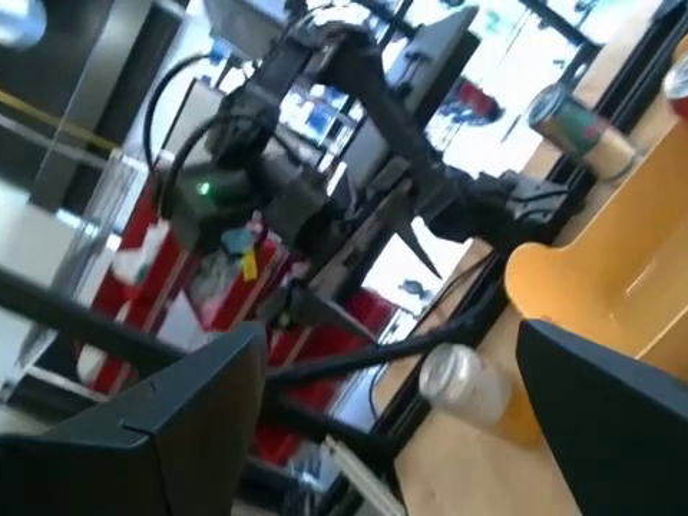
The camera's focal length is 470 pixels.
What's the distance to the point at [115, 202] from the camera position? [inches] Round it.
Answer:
The camera is 106 inches from the point at [115, 202].
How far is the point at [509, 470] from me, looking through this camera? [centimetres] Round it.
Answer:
47 centimetres or so.
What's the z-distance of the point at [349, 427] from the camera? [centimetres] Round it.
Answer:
The point at [349, 427] sits about 65 centimetres away.
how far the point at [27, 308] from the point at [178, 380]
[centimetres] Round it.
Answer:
~57 centimetres
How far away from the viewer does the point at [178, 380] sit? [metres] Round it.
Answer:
Its depth is about 0.07 metres.
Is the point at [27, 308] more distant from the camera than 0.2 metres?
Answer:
yep
